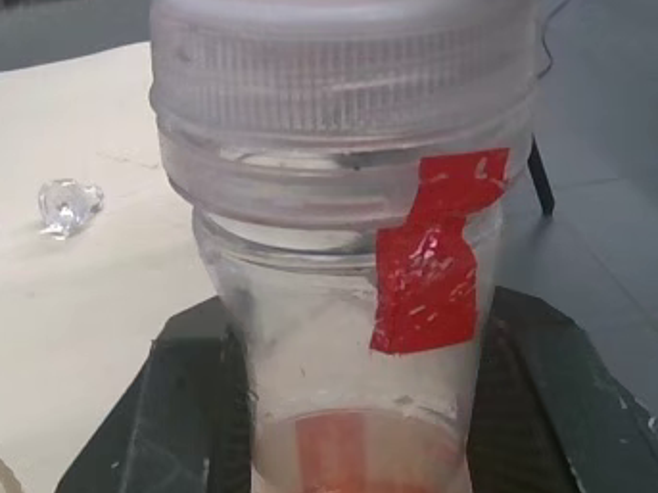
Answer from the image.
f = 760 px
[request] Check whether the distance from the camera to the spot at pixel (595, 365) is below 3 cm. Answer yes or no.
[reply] no
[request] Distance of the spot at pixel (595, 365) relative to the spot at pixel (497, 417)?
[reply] Straight line: 1.1 cm.
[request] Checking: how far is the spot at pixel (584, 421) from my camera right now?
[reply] About 6.5 cm from the camera.
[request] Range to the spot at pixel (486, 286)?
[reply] The spot at pixel (486, 286) sits about 7.2 cm away.
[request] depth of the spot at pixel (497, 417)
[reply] 7.7 cm.
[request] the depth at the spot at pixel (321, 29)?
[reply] Close to 5.8 cm.
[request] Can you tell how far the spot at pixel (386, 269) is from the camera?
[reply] Looks like 6.7 cm.
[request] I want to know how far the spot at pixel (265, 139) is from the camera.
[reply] I'd say 6.3 cm.
